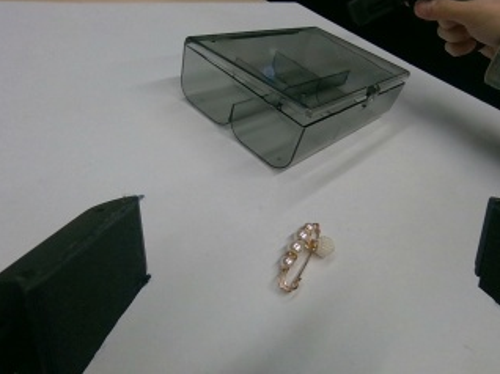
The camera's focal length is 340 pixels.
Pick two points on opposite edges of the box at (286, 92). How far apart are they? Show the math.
True size ≈ 16.5 cm
Opposite edges: (184, 44), (358, 127)
Apparent size = sqrt((358 - 184)^2 + (127 - 44)^2) = 193 px
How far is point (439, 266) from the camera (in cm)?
23.1
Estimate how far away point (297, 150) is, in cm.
24.5
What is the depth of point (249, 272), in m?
0.18
